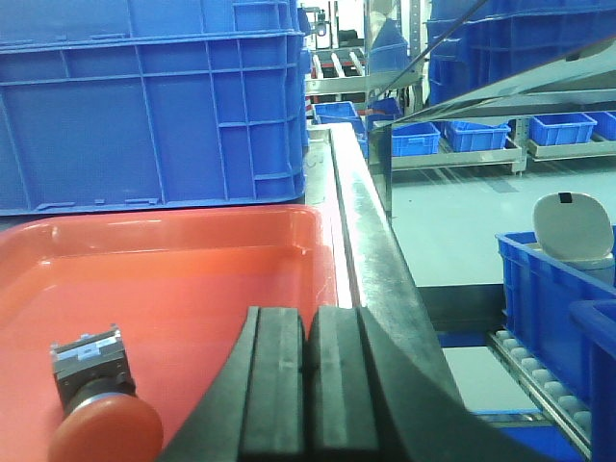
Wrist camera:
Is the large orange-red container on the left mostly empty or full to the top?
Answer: Mostly empty
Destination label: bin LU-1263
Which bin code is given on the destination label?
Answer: LU-1263
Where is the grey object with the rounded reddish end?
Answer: It is in the orange-red container at the lower left.
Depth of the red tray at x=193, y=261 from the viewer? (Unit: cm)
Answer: 37.2 centimetres
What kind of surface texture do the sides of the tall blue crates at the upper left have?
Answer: Raised ridges or ribs
